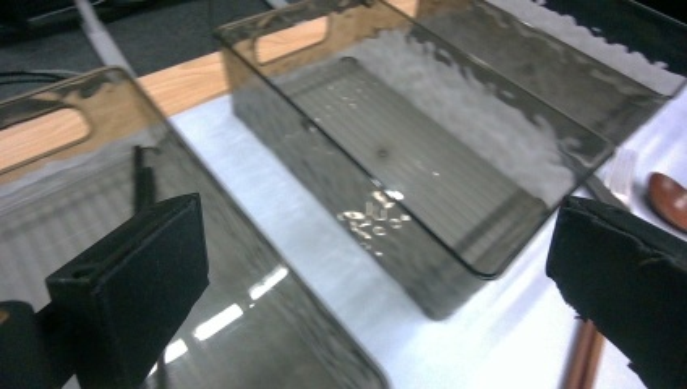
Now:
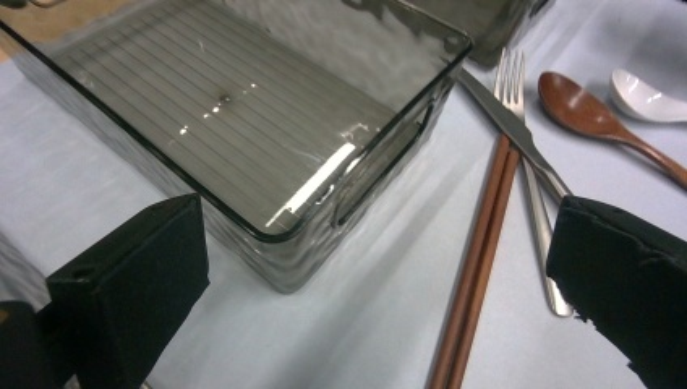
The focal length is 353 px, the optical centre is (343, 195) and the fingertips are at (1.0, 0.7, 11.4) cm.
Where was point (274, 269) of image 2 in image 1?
[451, 299]
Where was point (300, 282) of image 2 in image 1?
[451, 314]
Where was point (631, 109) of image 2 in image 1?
out of view
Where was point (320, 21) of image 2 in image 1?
[468, 105]
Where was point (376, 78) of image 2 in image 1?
[508, 157]
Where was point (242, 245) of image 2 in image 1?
[428, 274]
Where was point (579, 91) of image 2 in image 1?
[684, 194]
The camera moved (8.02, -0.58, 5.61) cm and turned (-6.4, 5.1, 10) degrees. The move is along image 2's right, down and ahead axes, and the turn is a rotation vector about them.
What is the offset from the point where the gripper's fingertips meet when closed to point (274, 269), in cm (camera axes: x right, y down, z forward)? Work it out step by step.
Same point in image 1: (451, 299)
Lens distortion: small
Without the rotation = (451, 299) rotated by (6.4, -5.1, -10) degrees = (428, 239)
Parallax in x = 428 - 274 = 154 px
Pixels from centre = 428 - 343 = 85 px
Depth = (focal length × move right - pixels from centre × move ahead) / parallax = (353 × 8.02 - 85 × 5.61) / 154 = (2831.06 - 476.85) / 154 = 2354.21 / 154 = 15.3 cm
Right of the camera = (x - centre x) × depth / focal length = (274 - 343) × 15.3 / 353 = -3.0 cm
Down from the camera = (y - centre y) × depth / focal length = (269 - 195) × 15.3 / 353 = 3.2 cm
From the fingertips = (right, down, depth) - fingertips = (-3.0, 3.2, 15.3) - (1.0, 0.7, 11.4) = (-4.0, 2.5, 3.9) cm
Would the fingertips close on that exact spot? no
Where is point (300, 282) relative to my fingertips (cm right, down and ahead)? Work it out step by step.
Same point in image 1: (451, 314)
Lens distortion: small
Without the rotation = (451, 314) rotated by (6.4, -5.1, -10) degrees = (430, 253)
Parallax in x = 430 - 300 = 130 px
Pixels from centre = 430 - 343 = 87 px
Depth = (focal length × move right - pixels from centre × move ahead) / parallax = (353 × 8.02 - 87 × 5.61) / 130 = (2831.06 - 488.07) / 130 = 2342.99 / 130 = 18.0 cm
Right of the camera = (x - centre x) × depth / focal length = (300 - 343) × 18.0 / 353 = -2.2 cm
Down from the camera = (y - centre y) × depth / focal length = (282 - 195) × 18.0 / 353 = 4.4 cm
From the fingertips = (right, down, depth) - fingertips = (-2.2, 4.4, 18.0) - (1.0, 0.7, 11.4) = (-3.2, 3.7, 6.6) cm
Would the fingertips close on that exact spot? no
